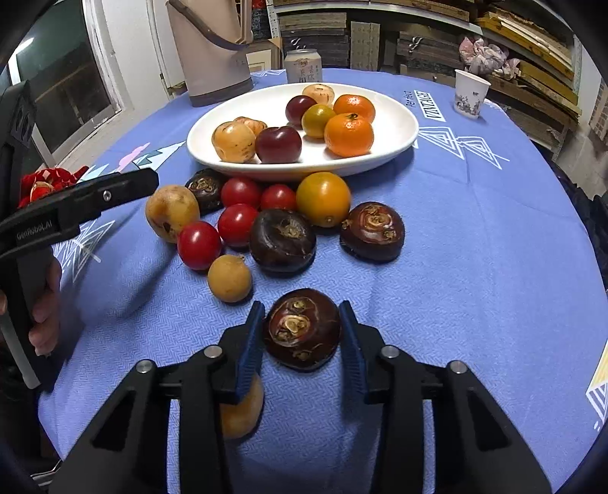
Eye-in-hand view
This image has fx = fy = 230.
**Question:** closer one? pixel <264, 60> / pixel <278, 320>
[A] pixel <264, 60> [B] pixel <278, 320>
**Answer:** B

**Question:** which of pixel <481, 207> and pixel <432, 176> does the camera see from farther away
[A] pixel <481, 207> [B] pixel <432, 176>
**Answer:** B

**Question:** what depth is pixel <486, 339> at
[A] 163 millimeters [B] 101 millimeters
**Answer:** B

